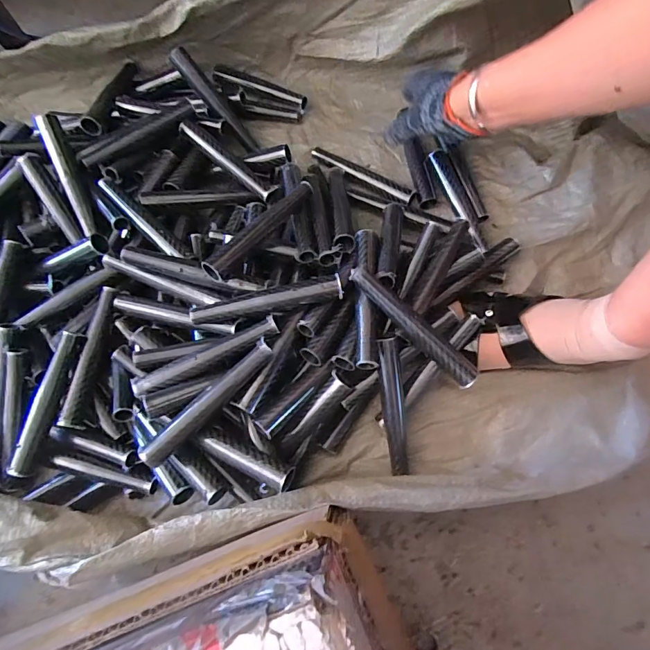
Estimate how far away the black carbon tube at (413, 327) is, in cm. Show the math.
Edges: (351, 272), (474, 382)
Actual span ~ 16.0 cm
Span in the image = sqrt((474 - 351)**2 + (382 - 272)**2) = 165 px
Focal length ~ 430 px
Depth = focal length * actual span / span in the image = 430 * 16.0 / 165 = 41.7 cm
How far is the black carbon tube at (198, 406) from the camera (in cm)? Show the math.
Edges: (144, 463), (269, 347)
Actual span ~ 15.7 cm
Span in the image = sqrt((269 - 144)**2 + (463 - 347)**2) = 171 px
Depth = focal length * actual span / span in the image = 430 * 15.7 / 171 = 39.5 cm
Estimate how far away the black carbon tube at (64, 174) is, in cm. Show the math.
Edges: (43, 114), (96, 234)
Actual span ~ 15.0 cm
Span in the image = sqrt((96 - 43)**2 + (234 - 114)**2) = 131 px
Depth = focal length * actual span / span in the image = 430 * 15.0 / 131 = 49.2 cm
